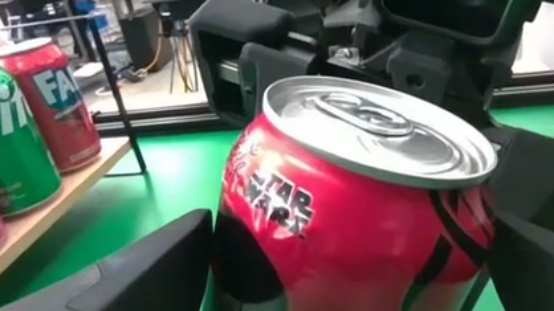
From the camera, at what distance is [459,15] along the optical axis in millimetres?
131

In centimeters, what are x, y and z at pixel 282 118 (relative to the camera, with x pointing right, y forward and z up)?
(0.1, 9.0, 0.8)

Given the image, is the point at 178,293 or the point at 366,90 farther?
the point at 366,90

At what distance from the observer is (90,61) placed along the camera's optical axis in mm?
4413

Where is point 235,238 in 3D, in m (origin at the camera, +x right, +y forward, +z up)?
(-0.008, 0.088, -0.017)

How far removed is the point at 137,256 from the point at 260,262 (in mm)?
22

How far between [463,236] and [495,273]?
27mm

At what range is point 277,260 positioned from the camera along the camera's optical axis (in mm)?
79

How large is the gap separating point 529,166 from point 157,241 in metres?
0.10

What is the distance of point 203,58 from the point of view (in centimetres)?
17.3

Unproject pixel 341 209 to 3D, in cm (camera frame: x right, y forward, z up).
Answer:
(1.1, 7.4, -0.9)

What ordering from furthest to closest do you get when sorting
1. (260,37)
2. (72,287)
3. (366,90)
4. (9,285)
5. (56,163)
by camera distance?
1. (56,163)
2. (9,285)
3. (260,37)
4. (366,90)
5. (72,287)

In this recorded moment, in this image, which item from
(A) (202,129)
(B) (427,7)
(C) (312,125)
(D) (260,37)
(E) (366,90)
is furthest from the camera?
(A) (202,129)

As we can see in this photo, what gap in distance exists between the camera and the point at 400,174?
2.91 inches

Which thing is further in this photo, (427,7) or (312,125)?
(427,7)

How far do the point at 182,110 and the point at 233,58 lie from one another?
479mm

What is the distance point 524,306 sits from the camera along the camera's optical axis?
0.279 feet

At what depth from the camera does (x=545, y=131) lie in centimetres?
43.0

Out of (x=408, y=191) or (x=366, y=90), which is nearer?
(x=408, y=191)

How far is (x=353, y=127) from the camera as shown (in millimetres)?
93

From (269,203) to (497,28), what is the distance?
0.10m

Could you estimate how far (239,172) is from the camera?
0.09 metres

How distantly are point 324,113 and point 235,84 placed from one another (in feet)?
0.29
